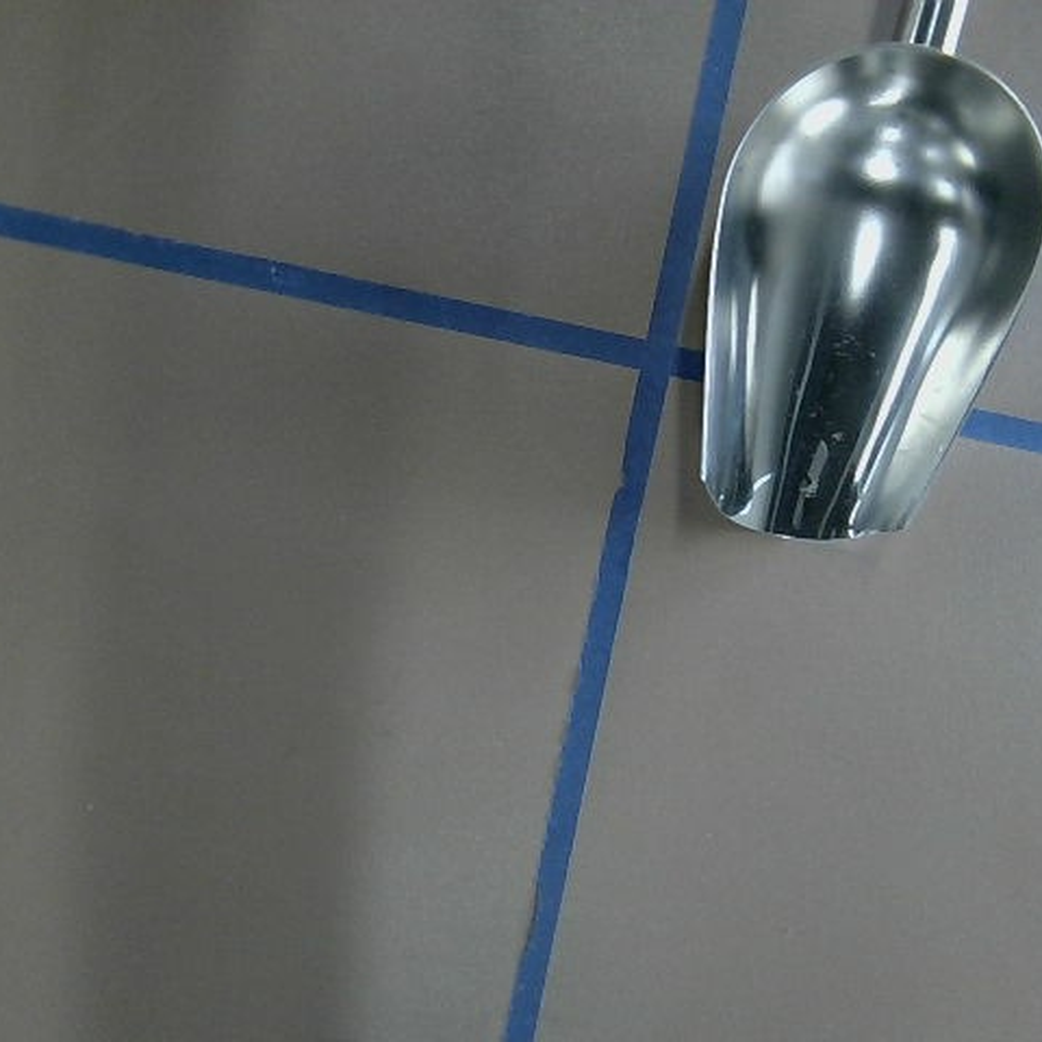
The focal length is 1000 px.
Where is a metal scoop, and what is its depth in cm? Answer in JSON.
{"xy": [886, 189], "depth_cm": 28.7}
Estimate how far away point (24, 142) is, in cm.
30.9
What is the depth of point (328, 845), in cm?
33.0
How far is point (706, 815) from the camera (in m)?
0.338
